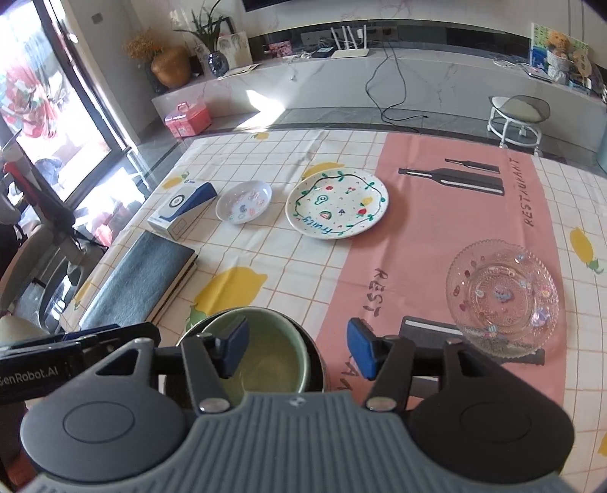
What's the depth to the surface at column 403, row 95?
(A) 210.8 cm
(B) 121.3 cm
(B) 121.3 cm
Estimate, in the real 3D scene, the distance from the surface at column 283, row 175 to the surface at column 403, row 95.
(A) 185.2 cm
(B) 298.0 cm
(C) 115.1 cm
(C) 115.1 cm
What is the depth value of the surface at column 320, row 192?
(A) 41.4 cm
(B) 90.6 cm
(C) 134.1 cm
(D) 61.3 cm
(A) 41.4 cm
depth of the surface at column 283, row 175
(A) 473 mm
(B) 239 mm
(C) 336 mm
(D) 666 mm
(A) 473 mm
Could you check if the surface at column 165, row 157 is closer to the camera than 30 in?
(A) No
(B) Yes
(A) No
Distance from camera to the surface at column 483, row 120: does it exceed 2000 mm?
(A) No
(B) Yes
(A) No
